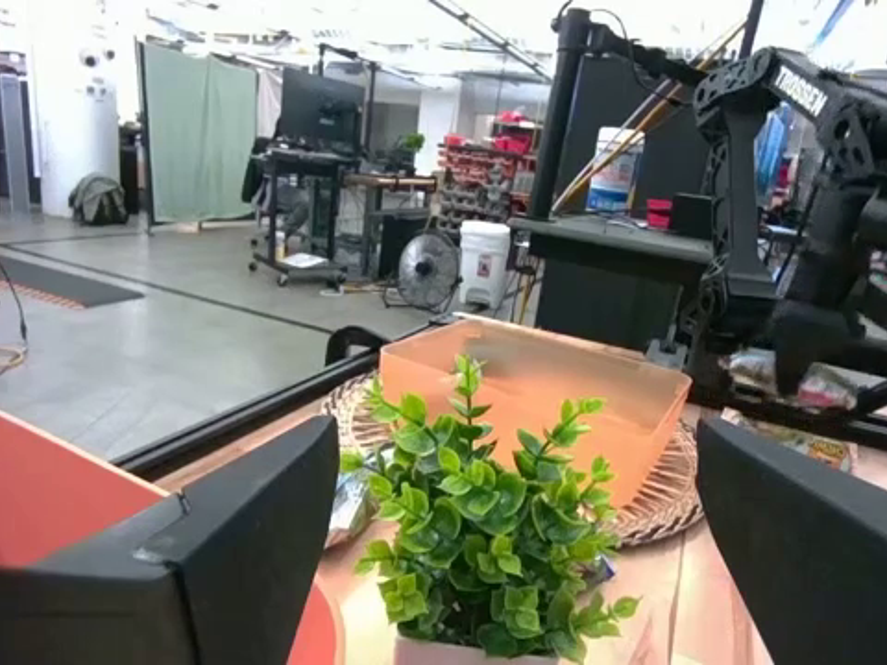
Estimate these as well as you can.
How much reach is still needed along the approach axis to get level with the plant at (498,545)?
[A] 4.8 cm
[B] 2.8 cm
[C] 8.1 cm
C

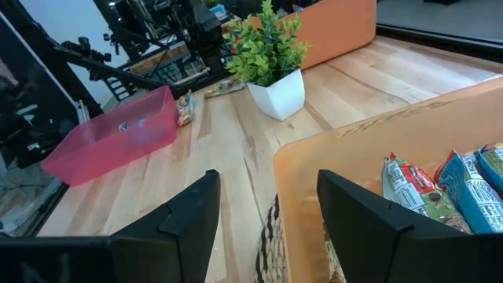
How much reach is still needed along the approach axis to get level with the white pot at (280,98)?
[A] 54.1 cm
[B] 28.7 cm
B

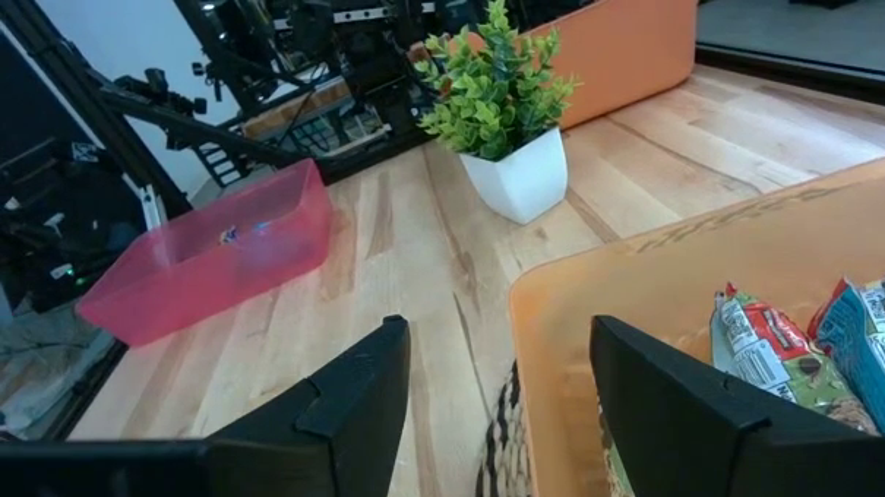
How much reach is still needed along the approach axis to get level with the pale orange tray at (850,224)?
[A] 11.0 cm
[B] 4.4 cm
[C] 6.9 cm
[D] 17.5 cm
A

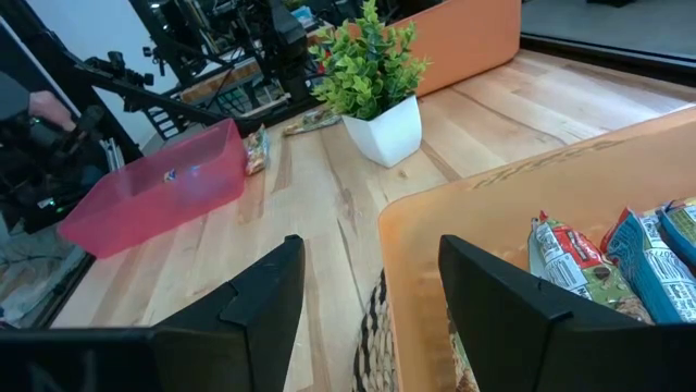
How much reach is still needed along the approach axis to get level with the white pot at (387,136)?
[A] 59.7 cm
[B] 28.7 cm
B

